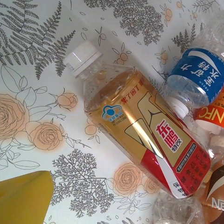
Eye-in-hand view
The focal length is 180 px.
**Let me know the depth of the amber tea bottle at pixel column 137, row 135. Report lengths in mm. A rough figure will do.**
It's 156 mm away.

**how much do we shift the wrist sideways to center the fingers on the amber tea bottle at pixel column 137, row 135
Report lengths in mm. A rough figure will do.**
Roughly 3 mm left.

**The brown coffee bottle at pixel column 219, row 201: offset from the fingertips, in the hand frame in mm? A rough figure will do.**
104 mm right, 139 mm down and 94 mm forward, gripper frame.

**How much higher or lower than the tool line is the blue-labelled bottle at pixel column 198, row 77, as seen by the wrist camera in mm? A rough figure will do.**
Jog 19 mm up.

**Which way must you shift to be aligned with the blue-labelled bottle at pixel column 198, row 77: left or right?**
Right, no doubt.

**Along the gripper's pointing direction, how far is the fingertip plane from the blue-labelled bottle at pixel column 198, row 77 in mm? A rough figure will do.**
129 mm from the fingertips.

